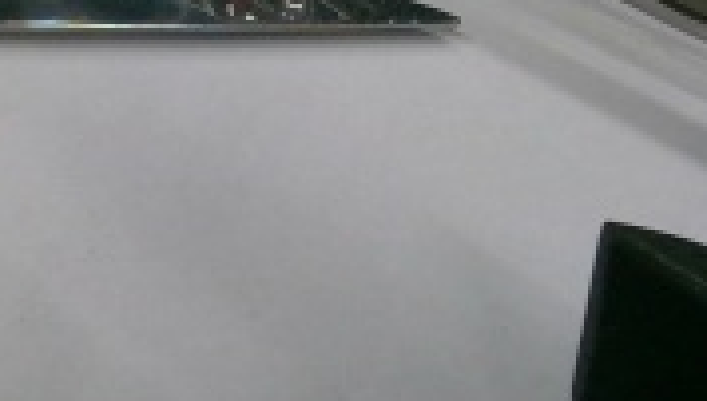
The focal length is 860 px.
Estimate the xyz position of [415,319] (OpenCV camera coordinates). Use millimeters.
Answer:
(9, 19, 140)

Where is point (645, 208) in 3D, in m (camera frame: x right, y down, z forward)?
(0.047, 0.001, 0.159)

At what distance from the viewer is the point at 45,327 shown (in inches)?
5.10

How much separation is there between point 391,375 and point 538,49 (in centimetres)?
7.9

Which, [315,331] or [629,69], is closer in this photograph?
[315,331]

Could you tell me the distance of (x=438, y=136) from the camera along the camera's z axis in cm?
16.3

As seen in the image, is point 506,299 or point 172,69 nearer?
point 506,299

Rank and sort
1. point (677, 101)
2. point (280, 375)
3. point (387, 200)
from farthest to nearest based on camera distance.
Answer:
1. point (677, 101)
2. point (387, 200)
3. point (280, 375)

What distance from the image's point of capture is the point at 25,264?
0.14m

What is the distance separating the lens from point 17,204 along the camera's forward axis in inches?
5.62

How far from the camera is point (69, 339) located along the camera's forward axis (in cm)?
12.9

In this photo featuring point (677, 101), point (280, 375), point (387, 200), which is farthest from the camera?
point (677, 101)

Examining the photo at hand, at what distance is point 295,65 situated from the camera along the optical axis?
170 mm

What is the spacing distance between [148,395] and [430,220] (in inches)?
2.21

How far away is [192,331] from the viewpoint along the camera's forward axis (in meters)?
0.13

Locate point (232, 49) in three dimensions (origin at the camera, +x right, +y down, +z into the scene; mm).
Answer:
(-24, -30, 171)

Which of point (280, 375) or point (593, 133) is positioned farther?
point (593, 133)

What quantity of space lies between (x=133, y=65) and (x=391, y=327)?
0.07 meters

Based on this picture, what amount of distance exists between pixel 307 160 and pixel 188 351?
0.04 m

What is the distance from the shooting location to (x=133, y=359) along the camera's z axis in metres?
0.13

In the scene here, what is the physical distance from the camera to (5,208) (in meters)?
0.14

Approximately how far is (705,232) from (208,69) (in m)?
0.09

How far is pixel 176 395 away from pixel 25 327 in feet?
0.09
